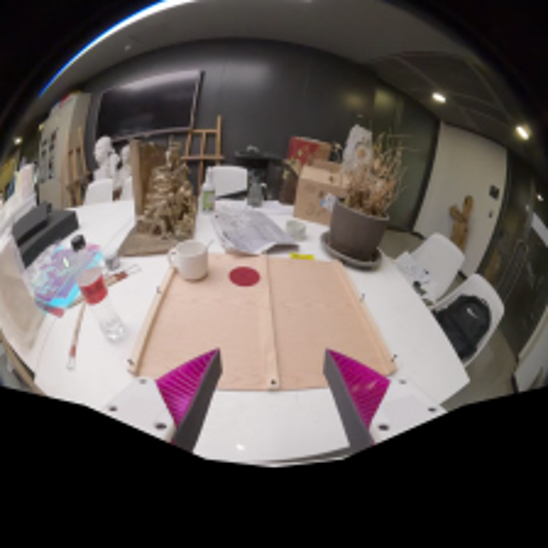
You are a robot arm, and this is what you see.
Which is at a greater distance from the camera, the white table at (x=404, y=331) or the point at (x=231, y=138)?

the point at (x=231, y=138)

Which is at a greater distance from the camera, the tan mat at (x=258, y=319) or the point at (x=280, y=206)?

the point at (x=280, y=206)

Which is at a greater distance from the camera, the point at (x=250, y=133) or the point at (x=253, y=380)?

the point at (x=250, y=133)

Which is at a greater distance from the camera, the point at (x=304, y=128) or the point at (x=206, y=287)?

the point at (x=304, y=128)

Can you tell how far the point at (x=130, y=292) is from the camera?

48.8 centimetres

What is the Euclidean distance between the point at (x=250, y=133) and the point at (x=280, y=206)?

159.0 centimetres

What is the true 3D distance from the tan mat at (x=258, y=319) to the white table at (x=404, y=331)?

41.6 centimetres

